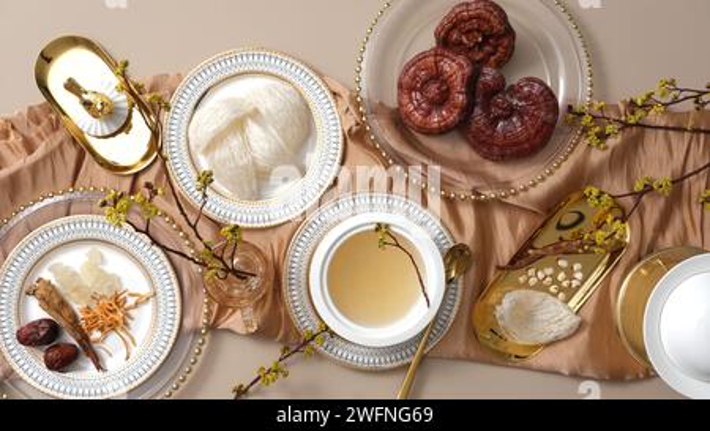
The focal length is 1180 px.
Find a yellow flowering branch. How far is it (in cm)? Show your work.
Location: (280, 363)
Edge pixels: (234, 398), (327, 329)
Apparent size = √((327 − 234)² + (398 − 329)²) = 116 px
Actual size ≈ 14.6 cm
Distance = focal length × actual size ÷ apparent size = 1180 × 14.6 ÷ 116 = 148.5 cm
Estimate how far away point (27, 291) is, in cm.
148.8
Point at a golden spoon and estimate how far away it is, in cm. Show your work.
Location: (452, 272)
Edge pixels: (401, 398), (464, 245)
Apparent size = √((464 − 401)² + (398 − 245)²) = 165 px
Actual size ≈ 21.3 cm
Distance = focal length × actual size ÷ apparent size = 1180 × 21.3 ÷ 165 = 152.3 cm
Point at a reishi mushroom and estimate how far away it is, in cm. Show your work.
Location: (511, 117)
Edge pixels: (466, 136), (556, 97)
Apparent size = √((556 − 466)² + (136 − 97)²) = 98 px
Actual size ≈ 12.5 cm
Distance = focal length × actual size ÷ apparent size = 1180 × 12.5 ÷ 98 = 150.5 cm
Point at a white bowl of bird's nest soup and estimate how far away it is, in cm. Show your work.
Location: (376, 280)
Edge pixels: (310, 273), (444, 288)
Apparent size = √((444 − 310)² + (288 − 273)²) = 135 px
Actual size ≈ 17.0 cm
Distance = focal length × actual size ÷ apparent size = 1180 × 17.0 ÷ 135 = 148.6 cm
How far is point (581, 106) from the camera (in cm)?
154.1
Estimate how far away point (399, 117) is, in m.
1.531
